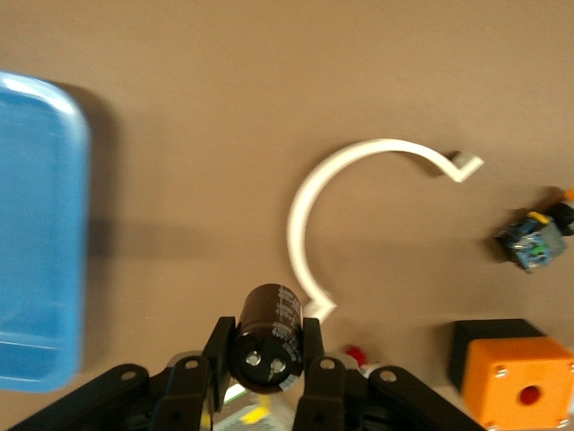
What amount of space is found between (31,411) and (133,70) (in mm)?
343

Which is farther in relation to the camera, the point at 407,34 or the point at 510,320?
the point at 510,320

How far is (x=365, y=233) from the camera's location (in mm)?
312

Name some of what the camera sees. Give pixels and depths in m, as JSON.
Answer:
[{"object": "capacitor", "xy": [269, 320], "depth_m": 0.142}]

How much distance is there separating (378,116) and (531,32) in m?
0.14

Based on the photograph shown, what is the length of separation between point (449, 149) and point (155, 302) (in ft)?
0.97

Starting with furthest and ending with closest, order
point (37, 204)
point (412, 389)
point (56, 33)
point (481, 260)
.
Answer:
point (481, 260) > point (37, 204) > point (56, 33) > point (412, 389)

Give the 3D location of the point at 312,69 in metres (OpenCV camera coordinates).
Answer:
(0.018, -0.118, 0.274)

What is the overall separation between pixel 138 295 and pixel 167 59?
20.4 centimetres

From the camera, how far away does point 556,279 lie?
1.098 ft

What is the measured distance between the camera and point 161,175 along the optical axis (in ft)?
0.95

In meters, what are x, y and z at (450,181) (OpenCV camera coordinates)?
(0.141, -0.033, 0.303)

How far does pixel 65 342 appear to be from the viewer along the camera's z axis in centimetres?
29.4

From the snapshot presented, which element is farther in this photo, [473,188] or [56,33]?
[473,188]

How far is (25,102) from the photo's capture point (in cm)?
26.6

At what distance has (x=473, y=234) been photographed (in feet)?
1.04

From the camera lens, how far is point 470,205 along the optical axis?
1.016ft

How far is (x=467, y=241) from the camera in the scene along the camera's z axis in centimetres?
31.9
